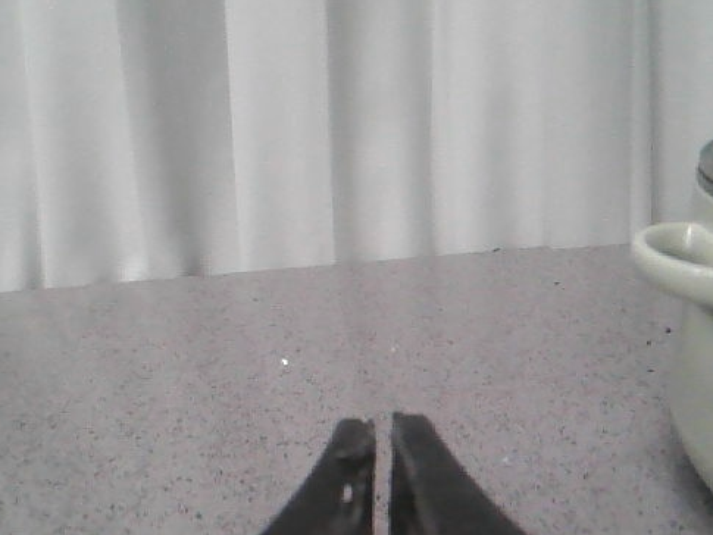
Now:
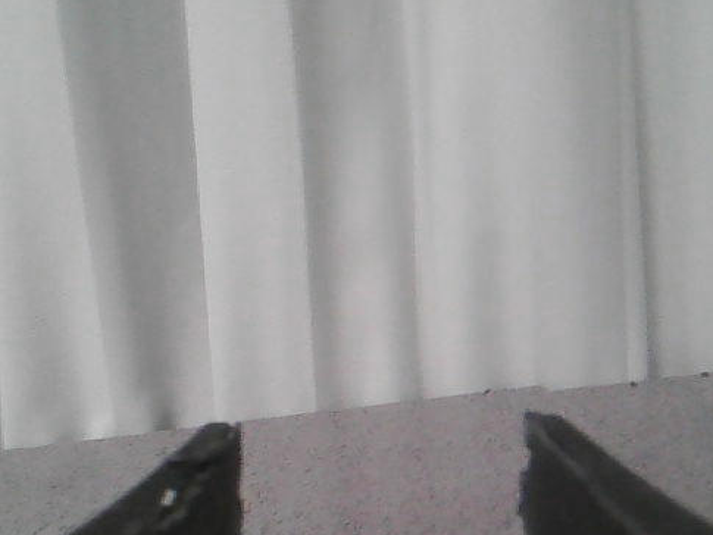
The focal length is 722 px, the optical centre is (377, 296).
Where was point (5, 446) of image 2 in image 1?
[47, 284]
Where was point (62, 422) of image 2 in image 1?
[99, 266]
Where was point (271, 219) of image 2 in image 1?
[296, 71]
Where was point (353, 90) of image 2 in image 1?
out of view
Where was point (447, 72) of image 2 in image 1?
out of view
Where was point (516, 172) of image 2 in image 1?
[533, 28]
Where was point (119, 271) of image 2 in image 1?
[153, 119]
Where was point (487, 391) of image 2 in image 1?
[497, 249]
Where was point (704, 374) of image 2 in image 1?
hidden
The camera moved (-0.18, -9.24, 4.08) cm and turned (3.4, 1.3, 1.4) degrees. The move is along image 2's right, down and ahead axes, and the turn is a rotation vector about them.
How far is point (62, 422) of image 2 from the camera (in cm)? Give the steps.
In image 1: (99, 266)
Lens distortion: small
Without the rotation = (99, 266) rotated by (-3.4, -1.3, -1.4) degrees = (80, 316)
Parallax in y = 316 - 422 = -106 px
Pixels from centre = 316 - 296 = 20 px
Depth = (focal length * move down - pixels from centre * move ahead) / parallax = (722 * (-9.24) - 20 * 4.08) / (-106) = (-6671.28 - 81.6) / (-106) = -6752.88 / (-106) = 63.7 cm
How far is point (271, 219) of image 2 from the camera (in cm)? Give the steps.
In image 1: (296, 71)
Lens distortion: small
Without the rotation = (296, 71) rotated by (-3.4, -1.3, -1.4) degrees = (276, 119)
Parallax in y = 119 - 219 = -100 px
Pixels from centre = 119 - 296 = -177 px
Depth = (focal length * move down - pixels from centre * move ahead) / parallax = (722 * (-9.24) - (-177) * 4.08) / (-100) = (-6671.28 - (-722.16)) / (-100) = -5949.12 / (-100) = 59.5 cm
